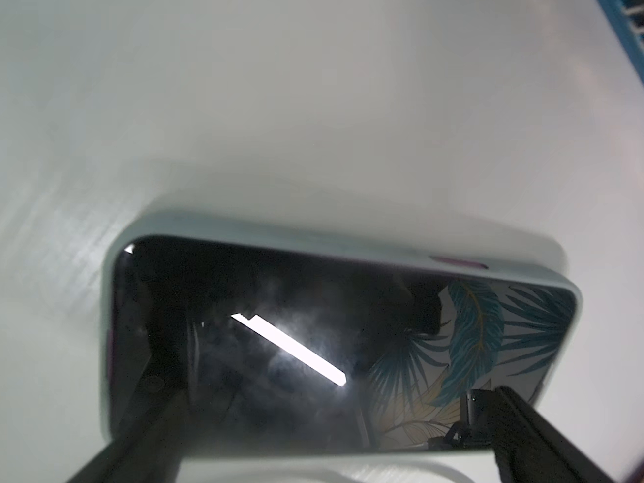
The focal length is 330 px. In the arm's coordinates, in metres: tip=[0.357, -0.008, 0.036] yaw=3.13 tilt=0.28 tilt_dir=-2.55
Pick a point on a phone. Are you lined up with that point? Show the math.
Phone: pixel (329, 341)
Where the gripper would land: (331, 381)
Error right in the image ≈ 0.000 m
Error up in the image ≈ 0.014 m
Image right, in the arm's axes = (cos(yaw), sin(yaw)) = (cos(3.13), sin(3.13)) = (-1.000, 0.012)
Image up, in the arm's axes = (-sin(yaw), cos(yaw)) = (-0.012, -1.000)
Move = error right × image right + error up × image up = 0.000 × (-1.000, 0.012) + 0.014 × (-0.012, -1.000) = (0.000, -0.014) m
Goal = tip + move = (0.357, -0.008) + (0.000, -0.014) = (0.357, -0.022) m
Length of the move = √(0.000² + (-0.014)²) = 0.014 m
Lined up (within 0.02 m)? 0.014 < 0.02, so yes
